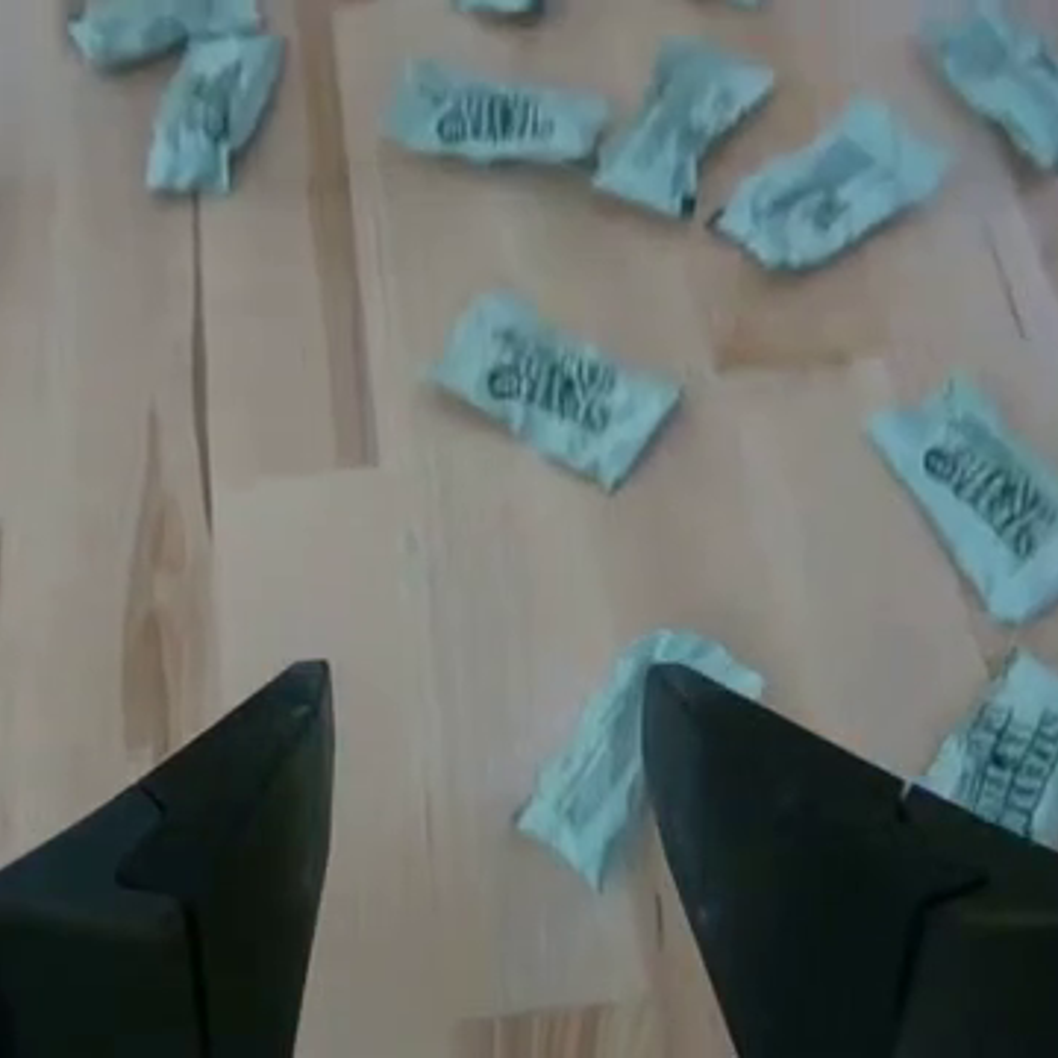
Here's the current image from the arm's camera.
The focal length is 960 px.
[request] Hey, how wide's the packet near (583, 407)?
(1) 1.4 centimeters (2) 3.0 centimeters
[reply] (2) 3.0 centimeters
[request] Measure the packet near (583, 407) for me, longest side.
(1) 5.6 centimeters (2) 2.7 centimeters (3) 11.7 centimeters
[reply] (1) 5.6 centimeters
